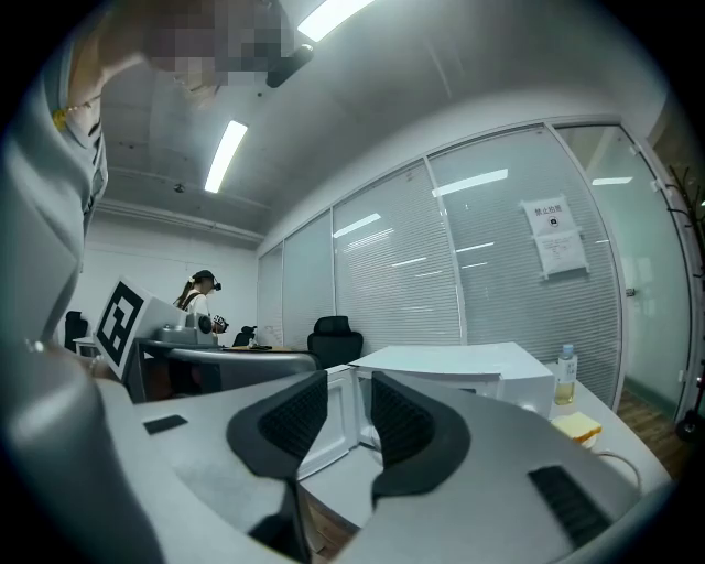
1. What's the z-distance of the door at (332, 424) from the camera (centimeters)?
33.6 centimeters
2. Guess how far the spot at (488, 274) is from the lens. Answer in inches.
32.4 inches
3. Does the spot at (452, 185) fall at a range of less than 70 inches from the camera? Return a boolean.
true
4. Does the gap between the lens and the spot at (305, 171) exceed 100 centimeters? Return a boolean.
true
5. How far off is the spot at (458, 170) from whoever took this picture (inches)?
36.9 inches
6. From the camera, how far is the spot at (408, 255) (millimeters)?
1173 millimeters
